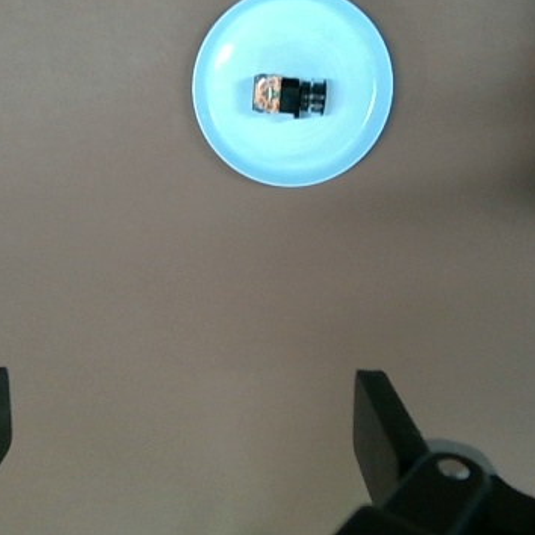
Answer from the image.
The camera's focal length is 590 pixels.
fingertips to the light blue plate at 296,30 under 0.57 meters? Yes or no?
yes
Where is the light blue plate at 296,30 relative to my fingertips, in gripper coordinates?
0.082 meters to the right, 0.167 meters up and 0.398 meters forward
